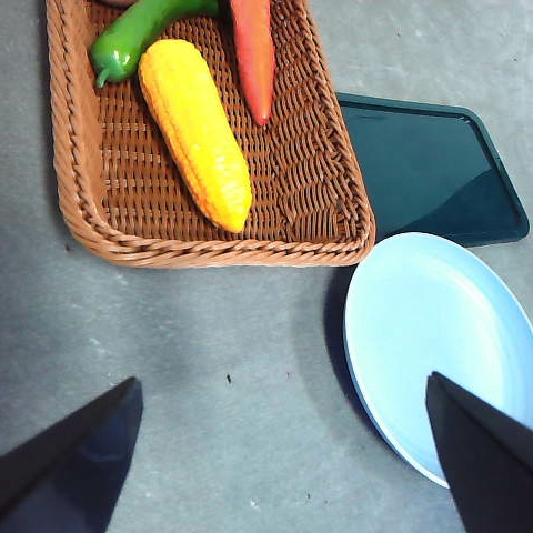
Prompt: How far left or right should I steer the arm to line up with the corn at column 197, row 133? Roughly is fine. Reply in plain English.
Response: Roughly 6cm to the left for the corn at column 197, row 133.

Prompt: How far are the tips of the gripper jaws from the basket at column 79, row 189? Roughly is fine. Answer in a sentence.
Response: That's about 18cm.

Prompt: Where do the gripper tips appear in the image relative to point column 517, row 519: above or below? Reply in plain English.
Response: In the image, the gripper tips are above point column 517, row 519.

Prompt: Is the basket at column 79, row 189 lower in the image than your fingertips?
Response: No.

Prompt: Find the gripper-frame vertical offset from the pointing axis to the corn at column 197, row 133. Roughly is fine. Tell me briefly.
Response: About 4cm up.

